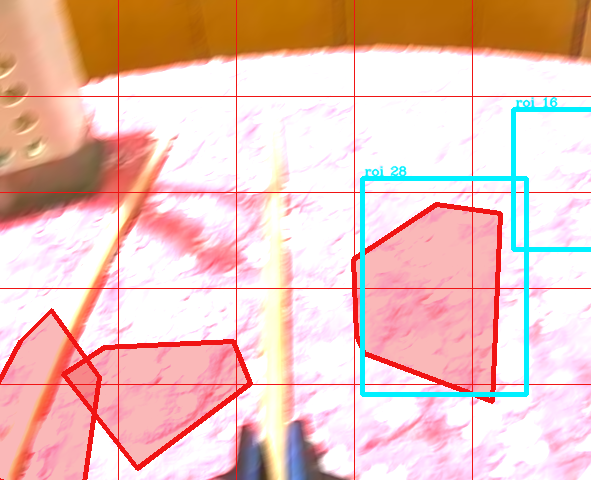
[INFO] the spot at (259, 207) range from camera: 202 mm
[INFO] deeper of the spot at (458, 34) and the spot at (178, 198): The spot at (458, 34)
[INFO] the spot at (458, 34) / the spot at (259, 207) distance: 1368 mm
